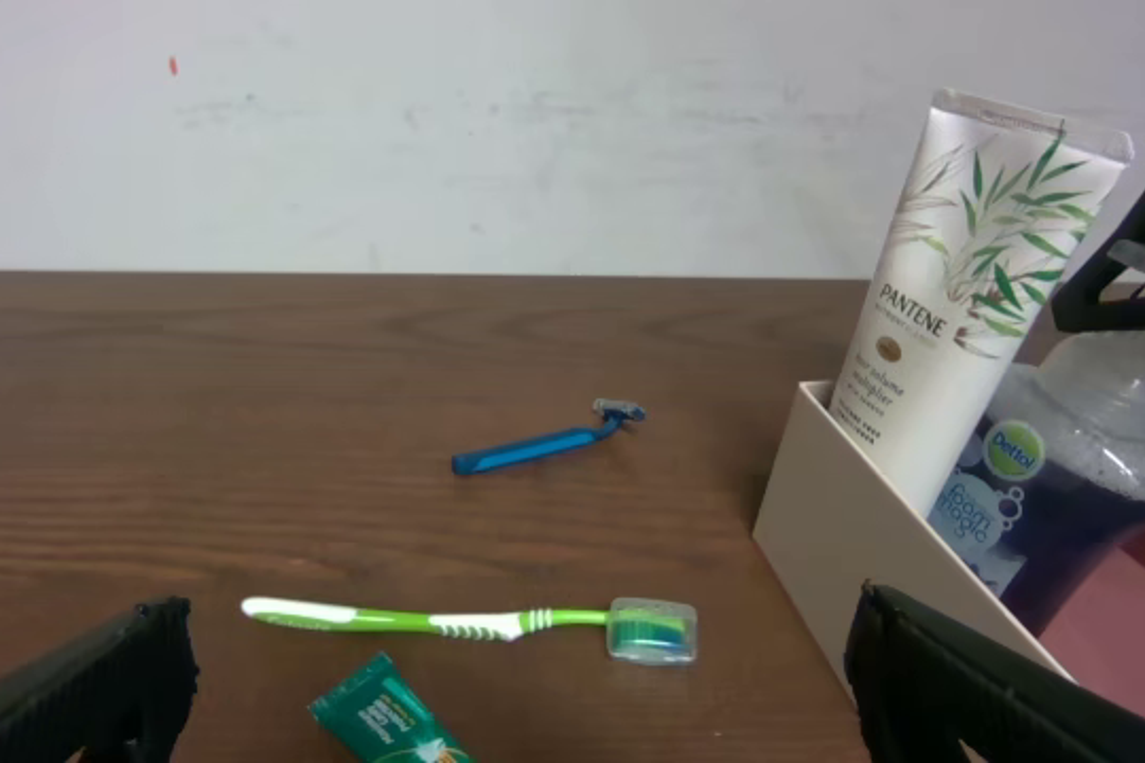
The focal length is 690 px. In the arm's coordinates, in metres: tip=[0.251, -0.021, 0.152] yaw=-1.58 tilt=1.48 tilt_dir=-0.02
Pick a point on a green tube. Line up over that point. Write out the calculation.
Green tube: at (372, 711)
Spot straight below the gripper: below the picture
Error right in the picture ~ -0.039 m
Error up in the picture ~ 0.088 m
Picture right, in the arm's axes = (cos(yaw), sin(yaw)) = (cos(-1.58), sin(-1.58)) = (-0.009, -1.000)
Picture up, in the arm's axes = (-sin(yaw), cos(yaw)) = (1.000, -0.009)
Move = error right * picture right + error up * picture up = -0.039 * (-0.009, -1.000) + 0.088 * (1.000, -0.009) = (0.088, 0.038) m
New position = tip + move = (0.251, -0.021) + (0.088, 0.038) = (0.339, 0.017) m
Distance to move = sqrt(0.088**2 + 0.038**2) = 0.096 m
Already lined up (within 0.02 m)? 0.096 >= 0.02, so no
